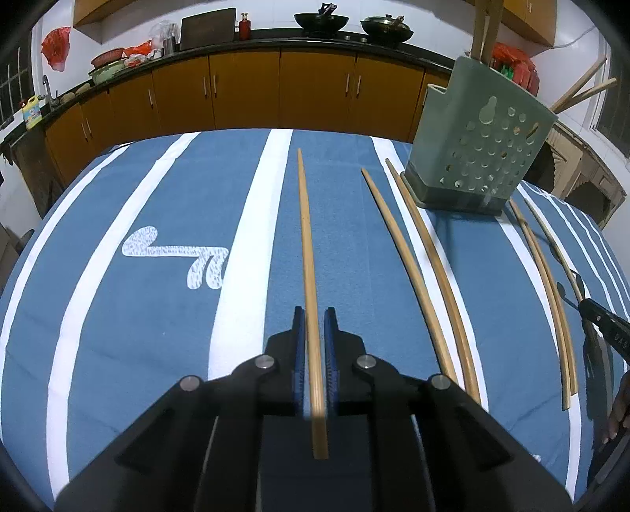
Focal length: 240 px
Q: Where in the image can you see a long wooden chopstick?
A: (306, 236)
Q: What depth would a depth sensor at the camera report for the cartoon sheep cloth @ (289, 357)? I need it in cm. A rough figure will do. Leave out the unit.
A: no cartoon sheep cloth in view
Q: Please report the distance between the lens and the green perforated utensil holder. I need it in cm. A rough figure will do. Leave out the unit.
A: 16
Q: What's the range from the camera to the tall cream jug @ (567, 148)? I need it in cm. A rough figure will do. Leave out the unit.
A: tall cream jug not visible
Q: Is the spot at (114, 178) nearer to the camera than the spot at (330, 431), or the other way round?
A: spot at (330, 431)
